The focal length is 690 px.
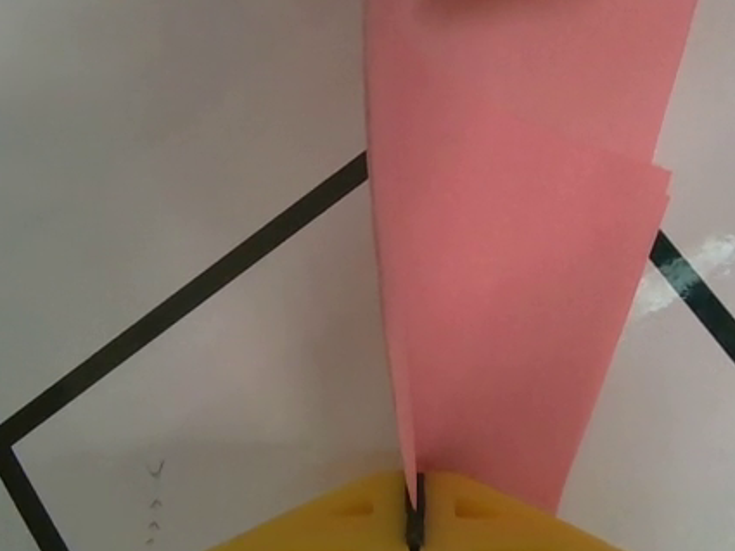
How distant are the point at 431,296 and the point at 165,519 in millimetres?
52

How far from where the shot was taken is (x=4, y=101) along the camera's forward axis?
119 mm

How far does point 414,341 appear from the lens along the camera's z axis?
0.098 meters

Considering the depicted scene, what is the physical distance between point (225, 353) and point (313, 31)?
0.053m

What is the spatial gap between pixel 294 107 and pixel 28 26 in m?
0.051

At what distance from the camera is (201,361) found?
0.107 m

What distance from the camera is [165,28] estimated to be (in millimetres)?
115

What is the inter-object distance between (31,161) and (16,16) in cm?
2.7

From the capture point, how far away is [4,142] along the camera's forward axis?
0.118 metres

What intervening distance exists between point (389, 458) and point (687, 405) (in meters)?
0.043

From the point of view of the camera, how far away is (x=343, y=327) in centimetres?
10.3

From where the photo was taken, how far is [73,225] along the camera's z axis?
0.113 metres

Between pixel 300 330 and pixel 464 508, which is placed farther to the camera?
pixel 300 330

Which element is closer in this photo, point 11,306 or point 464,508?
point 464,508

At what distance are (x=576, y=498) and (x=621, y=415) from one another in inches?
0.52

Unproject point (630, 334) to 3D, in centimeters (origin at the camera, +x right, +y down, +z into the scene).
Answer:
(3.7, 0.8, 9.6)

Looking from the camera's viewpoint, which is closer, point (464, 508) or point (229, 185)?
point (464, 508)

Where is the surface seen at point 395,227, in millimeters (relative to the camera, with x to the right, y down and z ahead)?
(4, -7, 101)

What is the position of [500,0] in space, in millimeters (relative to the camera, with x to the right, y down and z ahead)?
(20, -42, 102)

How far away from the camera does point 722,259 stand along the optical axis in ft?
0.309

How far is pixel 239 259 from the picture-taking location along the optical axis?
0.108 meters
